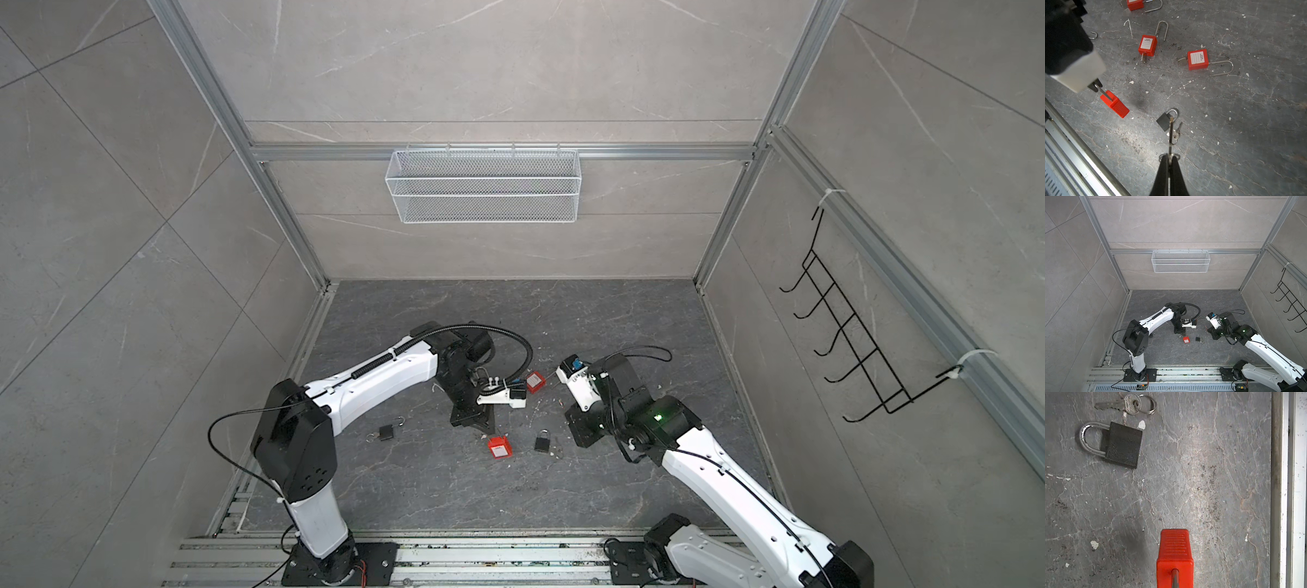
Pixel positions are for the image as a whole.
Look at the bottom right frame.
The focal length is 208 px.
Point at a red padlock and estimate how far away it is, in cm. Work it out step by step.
Pixel: (1174, 564)
Edges: (1156, 574), (1193, 574)
Size in pixels = 1193 − 1156 = 37 px
Real size ≈ 2.0 cm
Distance = focal length × real size ÷ size in pixels = 208 × 2.0 ÷ 37 = 11.2 cm
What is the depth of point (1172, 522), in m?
0.21
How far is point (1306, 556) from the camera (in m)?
0.27
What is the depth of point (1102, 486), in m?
0.19
